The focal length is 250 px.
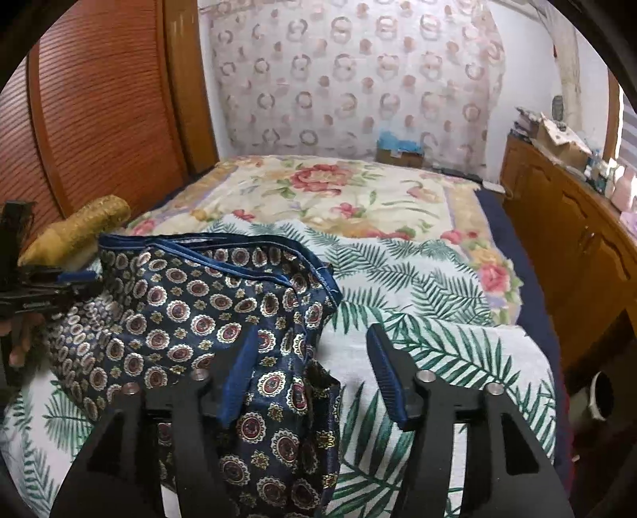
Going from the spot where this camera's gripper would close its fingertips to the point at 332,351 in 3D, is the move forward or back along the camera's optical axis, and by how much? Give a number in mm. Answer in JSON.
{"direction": "forward", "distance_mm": 29}

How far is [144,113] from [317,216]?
0.961m

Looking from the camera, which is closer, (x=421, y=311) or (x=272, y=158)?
(x=421, y=311)

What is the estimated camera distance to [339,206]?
0.845 meters

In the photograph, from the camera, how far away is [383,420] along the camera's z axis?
11.9 cm

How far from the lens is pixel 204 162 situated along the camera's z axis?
1.377 metres

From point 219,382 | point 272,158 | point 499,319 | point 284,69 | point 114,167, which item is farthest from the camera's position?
point 284,69

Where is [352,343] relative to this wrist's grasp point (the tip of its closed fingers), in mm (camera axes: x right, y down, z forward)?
(26, 18, 32)

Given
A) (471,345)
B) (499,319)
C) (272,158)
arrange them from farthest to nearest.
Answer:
1. (272,158)
2. (499,319)
3. (471,345)

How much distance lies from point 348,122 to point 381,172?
851mm

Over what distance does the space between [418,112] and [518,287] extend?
1.495 meters

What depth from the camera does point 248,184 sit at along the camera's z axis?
103.3cm

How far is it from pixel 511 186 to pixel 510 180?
56 mm

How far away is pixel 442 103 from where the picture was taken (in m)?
1.294

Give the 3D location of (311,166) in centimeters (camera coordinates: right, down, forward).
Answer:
(-0.4, -48.0, 115.0)

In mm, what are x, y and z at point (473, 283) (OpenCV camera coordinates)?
(329, 39, 424)

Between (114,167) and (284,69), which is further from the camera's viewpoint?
(284,69)

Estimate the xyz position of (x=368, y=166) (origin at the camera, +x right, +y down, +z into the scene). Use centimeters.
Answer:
(27.9, -48.2, 112.7)

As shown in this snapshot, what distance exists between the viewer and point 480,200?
876mm

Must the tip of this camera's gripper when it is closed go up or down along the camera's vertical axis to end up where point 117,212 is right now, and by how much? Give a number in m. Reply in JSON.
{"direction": "up", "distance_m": 0.113}

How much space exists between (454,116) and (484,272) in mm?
1439

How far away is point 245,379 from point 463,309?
42.1 centimetres

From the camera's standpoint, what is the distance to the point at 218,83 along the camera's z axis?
62.76 inches

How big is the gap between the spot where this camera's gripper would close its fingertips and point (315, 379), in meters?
0.026

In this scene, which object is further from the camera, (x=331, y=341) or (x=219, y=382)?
(x=331, y=341)

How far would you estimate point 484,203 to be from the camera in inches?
33.50

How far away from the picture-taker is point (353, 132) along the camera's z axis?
1.671 metres
